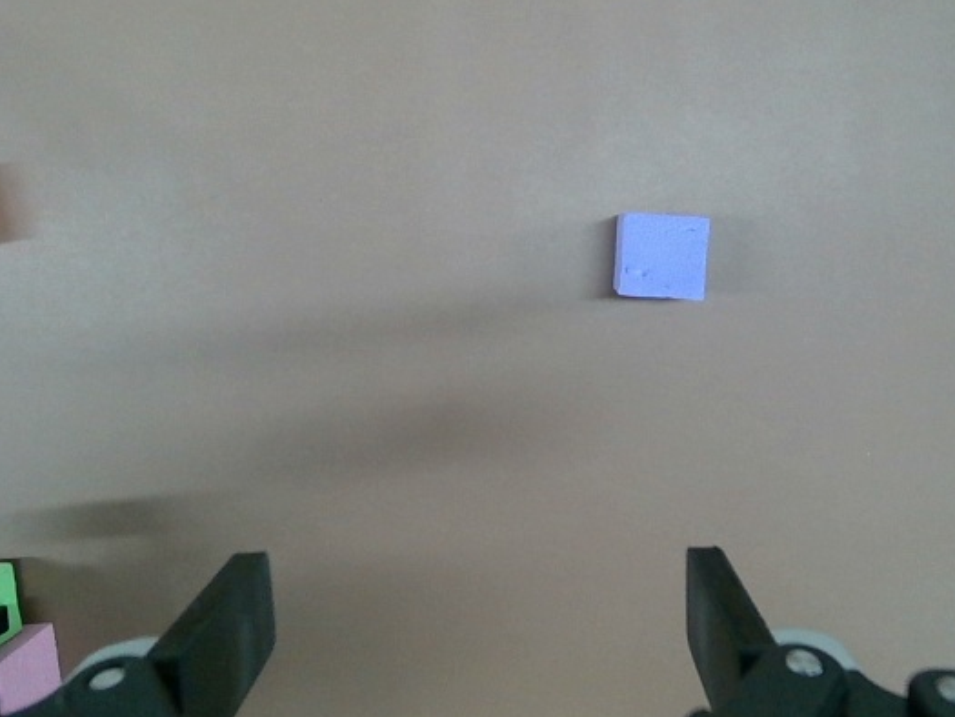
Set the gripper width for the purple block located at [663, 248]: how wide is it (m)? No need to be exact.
The purple block located at [663, 248]: about 0.06 m.

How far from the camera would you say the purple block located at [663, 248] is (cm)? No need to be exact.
Approximately 49 cm.

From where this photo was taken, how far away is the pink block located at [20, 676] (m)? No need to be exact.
I'd estimate 0.56 m.

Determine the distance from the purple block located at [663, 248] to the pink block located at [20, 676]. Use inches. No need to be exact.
Straight line: 24 in.

